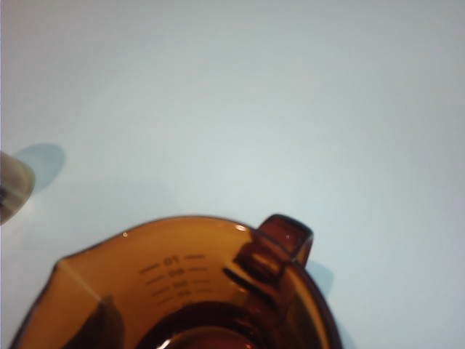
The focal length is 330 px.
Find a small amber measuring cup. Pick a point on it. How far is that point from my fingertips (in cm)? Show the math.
Where the fingertips would meet: pixel (205, 302), depth: about 9.6 cm
Small amber measuring cup: pixel (188, 291), depth: about 9.5 cm
Forward = object depth - fingertip depth = 9.5 - 9.6 = -0.1 cm
Right of the fingertips: about -0.5 cm
Down from the fingertips: about -0.3 cm
Distance = sqrt(forward^2 + right^2 + down^2) = sqrt((-0.1)^2 + (-0.5)^2 + (-0.3)^2) = 0.6 cm
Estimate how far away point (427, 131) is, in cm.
16.6
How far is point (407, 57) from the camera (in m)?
0.207
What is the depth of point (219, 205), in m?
0.157
